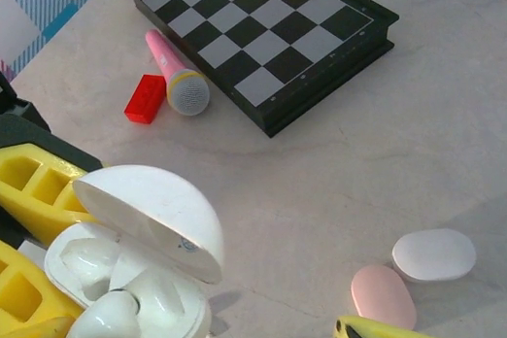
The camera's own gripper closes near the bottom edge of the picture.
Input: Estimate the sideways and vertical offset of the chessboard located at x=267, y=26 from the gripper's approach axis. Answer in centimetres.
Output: 7.7 centimetres right; 5.0 centimetres up
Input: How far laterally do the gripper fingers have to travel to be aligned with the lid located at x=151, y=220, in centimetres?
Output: 1.3 centimetres left
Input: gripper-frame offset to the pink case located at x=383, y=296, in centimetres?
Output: 14.4 centimetres right; 13.5 centimetres down; 16.7 centimetres forward
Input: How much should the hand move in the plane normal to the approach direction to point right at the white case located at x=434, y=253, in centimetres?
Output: 18.7 centimetres right; 10.6 centimetres down
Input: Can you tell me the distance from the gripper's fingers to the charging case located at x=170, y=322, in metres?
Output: 0.009 metres
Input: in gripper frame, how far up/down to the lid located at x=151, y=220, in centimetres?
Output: 2.6 centimetres up
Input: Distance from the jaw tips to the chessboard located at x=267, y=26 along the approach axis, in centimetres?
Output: 42.3 centimetres
